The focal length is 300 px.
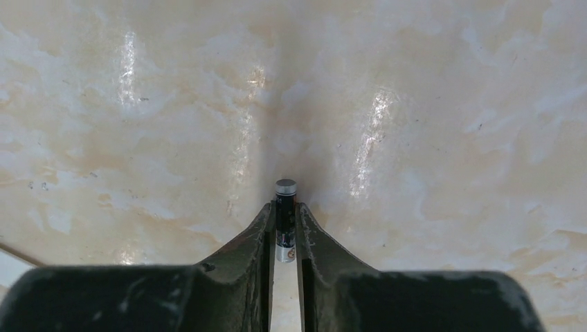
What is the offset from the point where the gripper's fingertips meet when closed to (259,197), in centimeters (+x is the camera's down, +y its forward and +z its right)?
(-0.6, 0.1, -1.3)

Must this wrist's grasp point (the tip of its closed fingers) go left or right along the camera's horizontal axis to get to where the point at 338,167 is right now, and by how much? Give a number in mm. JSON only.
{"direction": "right", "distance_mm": 25}

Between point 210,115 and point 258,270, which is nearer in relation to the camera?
point 258,270

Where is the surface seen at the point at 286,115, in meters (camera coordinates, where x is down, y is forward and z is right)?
(-0.023, 0.135, -0.003)

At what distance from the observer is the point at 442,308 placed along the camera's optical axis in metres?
0.032

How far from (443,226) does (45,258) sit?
219mm

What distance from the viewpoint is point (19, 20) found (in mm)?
124

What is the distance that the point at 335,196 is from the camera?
0.148m

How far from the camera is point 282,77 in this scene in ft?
0.424

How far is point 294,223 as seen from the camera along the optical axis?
0.149 m

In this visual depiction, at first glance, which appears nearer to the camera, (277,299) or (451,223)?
(451,223)

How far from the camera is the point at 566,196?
14.4cm

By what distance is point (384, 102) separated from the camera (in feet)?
0.432

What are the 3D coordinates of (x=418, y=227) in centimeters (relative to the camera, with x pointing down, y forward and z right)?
(3.1, 15.3, 6.4)

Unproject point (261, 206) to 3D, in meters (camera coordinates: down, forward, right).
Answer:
(0.019, 0.152, -0.016)

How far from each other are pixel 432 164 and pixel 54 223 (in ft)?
0.651

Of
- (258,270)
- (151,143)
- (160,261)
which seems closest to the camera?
(258,270)

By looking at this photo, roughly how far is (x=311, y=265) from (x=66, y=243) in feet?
0.520

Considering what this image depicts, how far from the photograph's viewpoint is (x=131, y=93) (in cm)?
13.4

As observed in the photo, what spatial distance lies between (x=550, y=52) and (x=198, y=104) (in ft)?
0.495

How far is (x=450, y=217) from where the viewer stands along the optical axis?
15.0cm

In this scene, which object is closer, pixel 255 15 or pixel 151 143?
pixel 255 15

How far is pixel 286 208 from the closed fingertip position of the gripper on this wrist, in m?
0.003

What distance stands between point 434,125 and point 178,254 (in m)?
0.146

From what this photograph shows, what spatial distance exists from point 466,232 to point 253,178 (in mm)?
112

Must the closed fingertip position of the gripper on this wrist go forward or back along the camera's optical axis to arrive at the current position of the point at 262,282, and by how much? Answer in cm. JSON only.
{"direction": "back", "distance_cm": 6.6}

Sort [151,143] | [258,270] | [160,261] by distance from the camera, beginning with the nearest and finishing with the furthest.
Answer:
1. [258,270]
2. [151,143]
3. [160,261]
